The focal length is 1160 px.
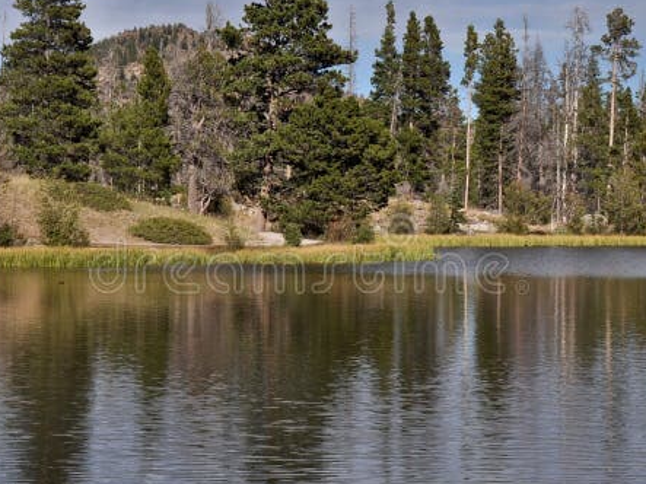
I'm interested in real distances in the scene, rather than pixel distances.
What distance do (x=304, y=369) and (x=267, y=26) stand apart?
4619 cm

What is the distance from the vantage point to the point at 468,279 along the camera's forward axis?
5132 centimetres

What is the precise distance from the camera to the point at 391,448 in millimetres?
16455

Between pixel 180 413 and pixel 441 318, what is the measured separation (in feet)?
54.0

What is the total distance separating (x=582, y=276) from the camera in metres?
53.7

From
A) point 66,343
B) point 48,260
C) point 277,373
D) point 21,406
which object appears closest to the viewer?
point 21,406

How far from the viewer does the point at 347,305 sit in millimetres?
38244

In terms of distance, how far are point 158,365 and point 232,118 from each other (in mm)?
45120

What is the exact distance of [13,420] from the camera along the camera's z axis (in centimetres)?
1823

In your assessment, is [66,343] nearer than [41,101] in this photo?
Yes

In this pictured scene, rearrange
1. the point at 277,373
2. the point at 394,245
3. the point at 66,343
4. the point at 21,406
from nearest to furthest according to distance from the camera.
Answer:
1. the point at 21,406
2. the point at 277,373
3. the point at 66,343
4. the point at 394,245

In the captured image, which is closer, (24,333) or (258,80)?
(24,333)

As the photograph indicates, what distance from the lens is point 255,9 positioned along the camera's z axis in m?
67.8

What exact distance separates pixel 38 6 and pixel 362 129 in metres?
24.3

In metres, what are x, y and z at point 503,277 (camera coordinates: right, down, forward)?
(8.23, 1.63, 52.81)

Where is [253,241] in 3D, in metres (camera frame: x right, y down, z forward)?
(-4.23, -0.04, 69.90)

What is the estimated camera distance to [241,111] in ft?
230

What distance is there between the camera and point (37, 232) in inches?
2552

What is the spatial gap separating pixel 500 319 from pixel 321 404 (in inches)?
605

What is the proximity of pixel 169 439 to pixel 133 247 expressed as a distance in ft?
157

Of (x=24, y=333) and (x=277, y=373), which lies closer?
(x=277, y=373)

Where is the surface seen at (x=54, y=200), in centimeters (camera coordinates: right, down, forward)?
(-1582, -245, 6809)

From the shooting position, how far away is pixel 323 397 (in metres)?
20.8
